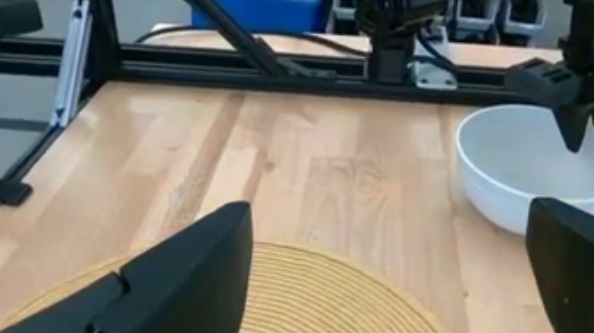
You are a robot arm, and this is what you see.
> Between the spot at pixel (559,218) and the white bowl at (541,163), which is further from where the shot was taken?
the white bowl at (541,163)
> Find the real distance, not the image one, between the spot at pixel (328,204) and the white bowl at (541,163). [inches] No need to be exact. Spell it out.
eight inches
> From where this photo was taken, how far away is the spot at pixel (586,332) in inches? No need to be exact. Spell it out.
three inches
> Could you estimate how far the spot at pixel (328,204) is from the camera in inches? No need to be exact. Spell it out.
twenty-one inches
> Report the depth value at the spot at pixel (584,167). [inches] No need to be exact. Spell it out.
twenty-one inches
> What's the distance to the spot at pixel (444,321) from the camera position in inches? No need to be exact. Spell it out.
seventeen inches
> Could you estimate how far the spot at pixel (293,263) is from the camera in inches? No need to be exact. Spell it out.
nineteen inches
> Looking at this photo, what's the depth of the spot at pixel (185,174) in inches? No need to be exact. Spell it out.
twenty-three inches
